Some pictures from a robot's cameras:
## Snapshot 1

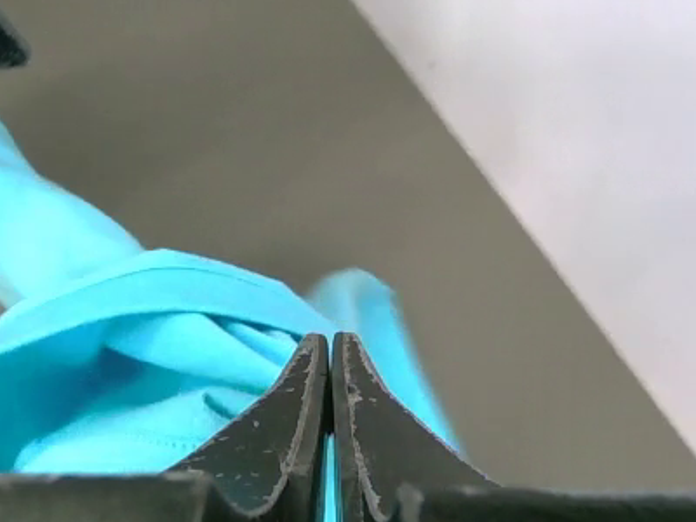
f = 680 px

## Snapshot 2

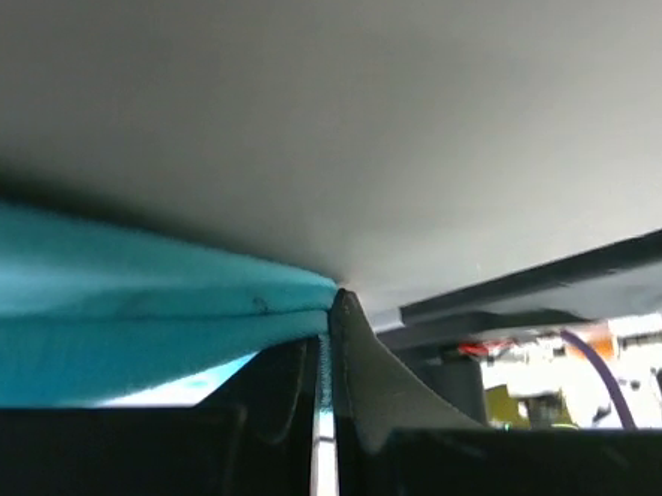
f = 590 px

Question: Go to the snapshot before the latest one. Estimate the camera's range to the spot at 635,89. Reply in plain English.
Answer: That's 49.7 cm.

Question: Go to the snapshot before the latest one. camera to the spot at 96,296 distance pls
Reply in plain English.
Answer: 19.2 cm, roughly.

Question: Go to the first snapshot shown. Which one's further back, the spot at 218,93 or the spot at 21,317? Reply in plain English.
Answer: The spot at 218,93 is further away.

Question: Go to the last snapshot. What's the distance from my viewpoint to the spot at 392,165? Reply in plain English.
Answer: It's 6.8 cm away.

